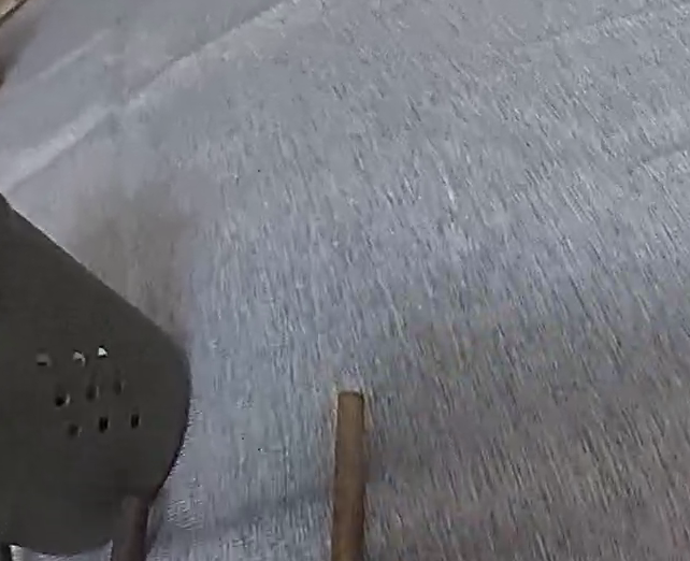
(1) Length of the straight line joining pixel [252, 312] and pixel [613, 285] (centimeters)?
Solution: 9.4
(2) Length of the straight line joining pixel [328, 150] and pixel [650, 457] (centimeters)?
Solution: 13.3
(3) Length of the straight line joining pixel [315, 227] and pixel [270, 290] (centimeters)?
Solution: 2.3
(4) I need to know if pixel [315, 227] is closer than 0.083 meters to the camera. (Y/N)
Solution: N
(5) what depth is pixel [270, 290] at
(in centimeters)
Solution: 18.1
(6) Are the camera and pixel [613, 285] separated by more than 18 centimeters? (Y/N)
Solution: N
